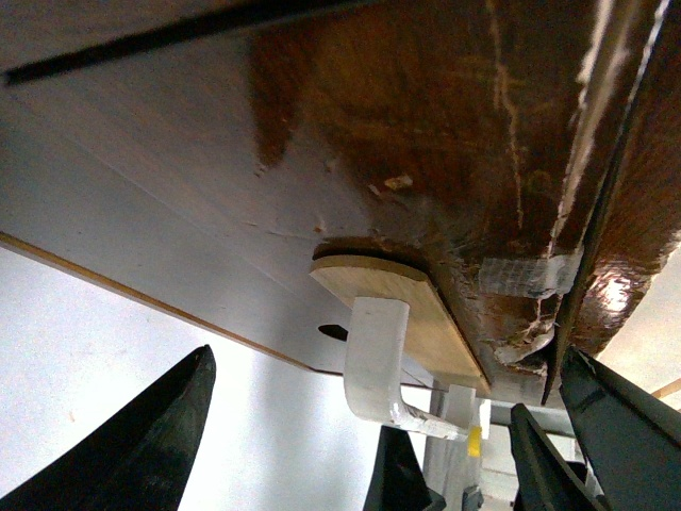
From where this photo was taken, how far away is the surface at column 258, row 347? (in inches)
Roughly 11.0 inches from the viewpoint.
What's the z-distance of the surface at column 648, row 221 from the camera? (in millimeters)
59 millimeters from the camera.
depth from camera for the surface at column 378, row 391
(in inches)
About 3.7 inches.
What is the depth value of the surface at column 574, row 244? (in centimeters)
It's about 6.4 centimeters away.
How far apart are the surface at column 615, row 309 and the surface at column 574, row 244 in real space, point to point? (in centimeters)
About 4.2 centimeters, straight-line.
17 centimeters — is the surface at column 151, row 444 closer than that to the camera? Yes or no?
yes
